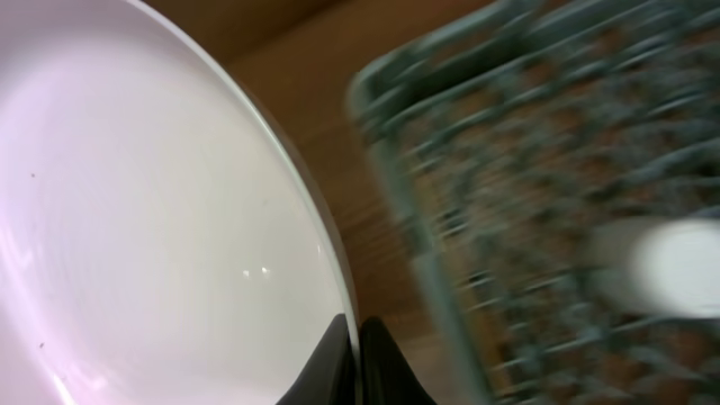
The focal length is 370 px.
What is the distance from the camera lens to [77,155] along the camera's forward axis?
0.116 metres

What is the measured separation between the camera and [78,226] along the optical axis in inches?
4.81

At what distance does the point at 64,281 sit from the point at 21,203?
0.030 meters

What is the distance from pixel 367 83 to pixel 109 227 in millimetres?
236

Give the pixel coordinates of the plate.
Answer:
(147, 225)

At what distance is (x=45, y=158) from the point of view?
0.118 metres

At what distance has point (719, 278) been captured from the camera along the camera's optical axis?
201 millimetres

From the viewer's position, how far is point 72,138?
4.49 inches

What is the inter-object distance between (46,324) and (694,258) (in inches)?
12.40

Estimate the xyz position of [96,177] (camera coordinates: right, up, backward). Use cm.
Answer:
(-8.4, 0.8, -11.6)

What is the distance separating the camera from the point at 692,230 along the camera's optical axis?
0.206 m

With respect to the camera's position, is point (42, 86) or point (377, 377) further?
point (42, 86)

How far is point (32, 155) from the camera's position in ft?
0.388

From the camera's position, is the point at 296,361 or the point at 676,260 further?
the point at 676,260

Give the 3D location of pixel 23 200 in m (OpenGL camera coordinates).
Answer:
(-0.114, 0.000, -0.124)

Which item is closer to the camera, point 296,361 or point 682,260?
point 296,361

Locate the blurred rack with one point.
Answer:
(540, 169)

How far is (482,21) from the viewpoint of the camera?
30.0 centimetres
